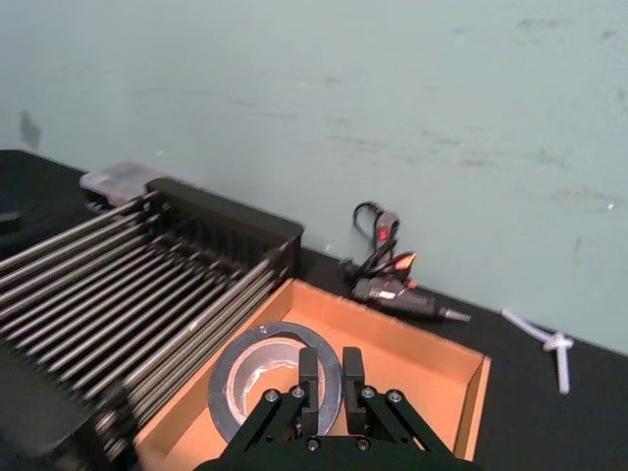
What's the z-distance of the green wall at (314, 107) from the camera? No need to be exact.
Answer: Approx. 42cm.
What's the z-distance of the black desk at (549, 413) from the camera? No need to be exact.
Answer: Approx. 33cm.
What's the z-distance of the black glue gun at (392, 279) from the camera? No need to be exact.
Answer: Approx. 41cm.
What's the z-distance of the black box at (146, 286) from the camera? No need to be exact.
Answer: Approx. 42cm.
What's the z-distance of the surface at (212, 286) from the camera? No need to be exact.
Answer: Approx. 43cm.
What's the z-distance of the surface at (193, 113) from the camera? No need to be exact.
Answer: Approx. 51cm.
